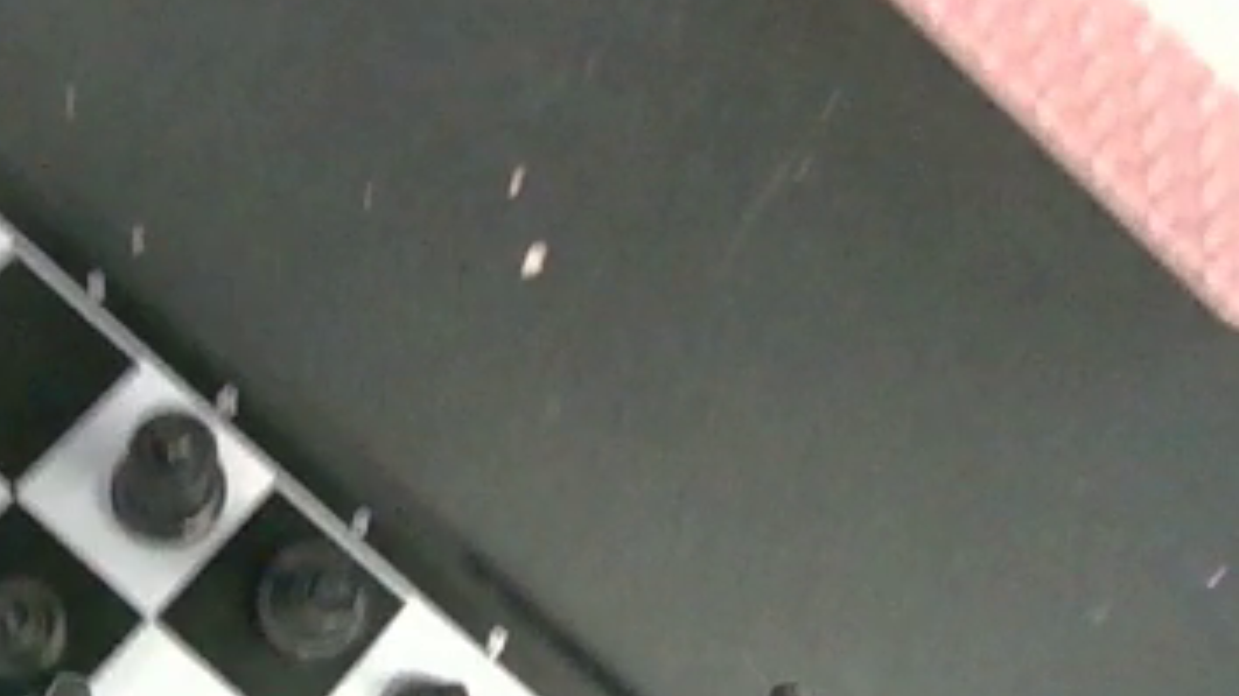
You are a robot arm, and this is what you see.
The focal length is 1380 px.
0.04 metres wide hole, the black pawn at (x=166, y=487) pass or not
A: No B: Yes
B
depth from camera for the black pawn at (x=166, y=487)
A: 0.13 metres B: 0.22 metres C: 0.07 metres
B
